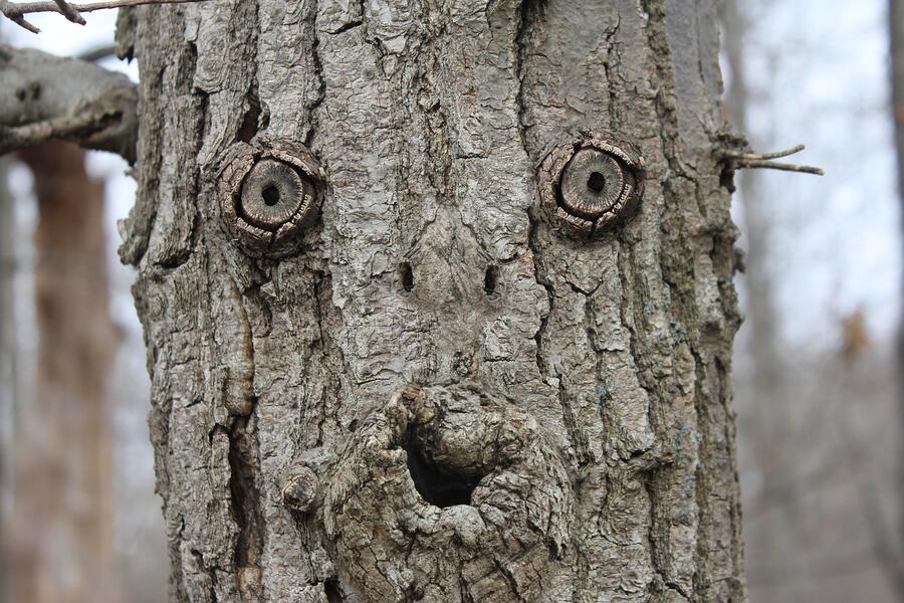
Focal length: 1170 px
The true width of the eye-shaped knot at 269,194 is 6.3 cm.
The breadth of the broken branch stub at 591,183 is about 6.2 cm.
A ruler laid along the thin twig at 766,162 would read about 6.1 cm.
